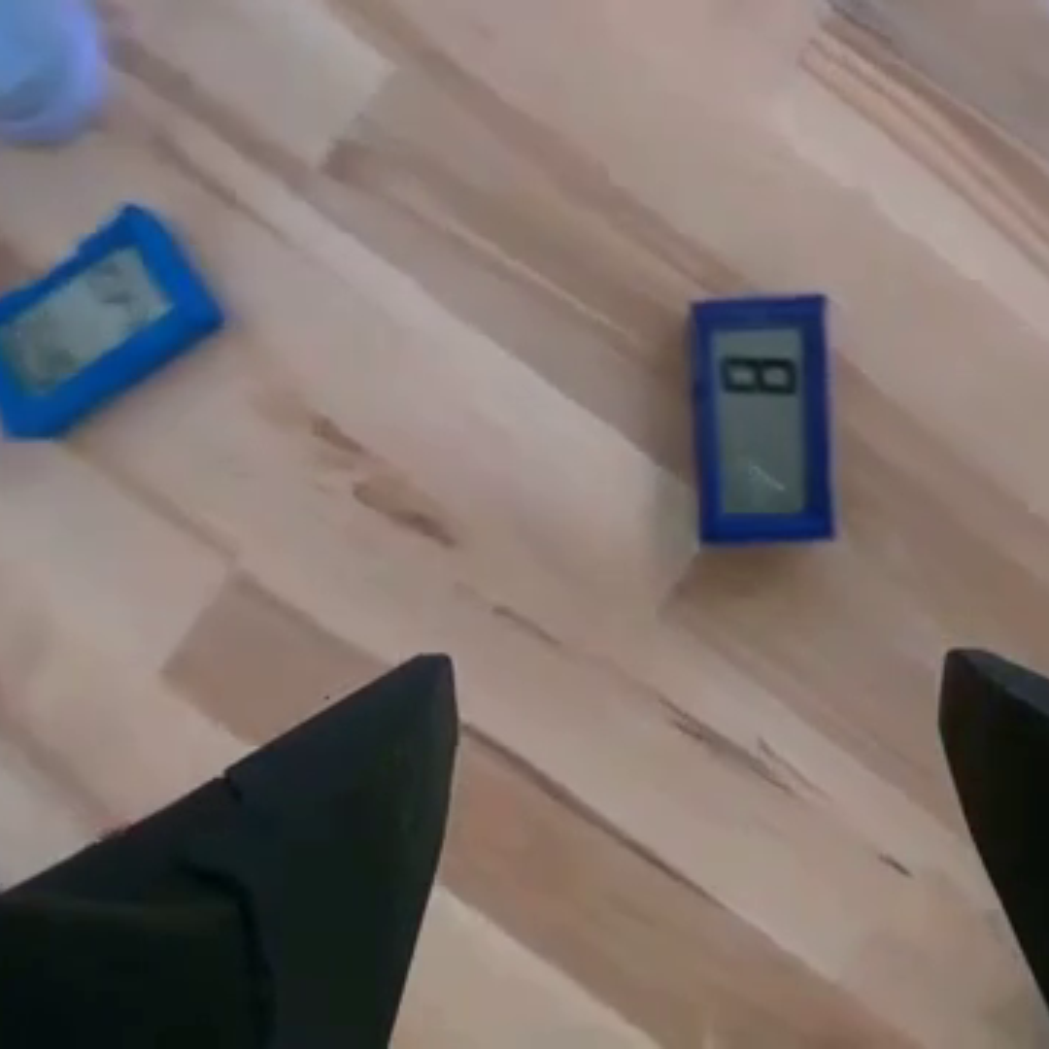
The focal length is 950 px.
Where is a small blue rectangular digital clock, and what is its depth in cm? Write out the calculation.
Location: (80, 333)
Endpoints: (49, 276), (126, 389)
Size in the image = sqrt((126 - 49)^2 + (389 - 276)^2) = 137 px
Real size: about 3.5 cm
Depth = focal length * real size / size in the image = 950 * 3.5 / 137 = 24.3 cm
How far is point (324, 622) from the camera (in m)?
0.261
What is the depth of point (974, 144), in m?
0.246
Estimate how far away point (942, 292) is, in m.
0.249
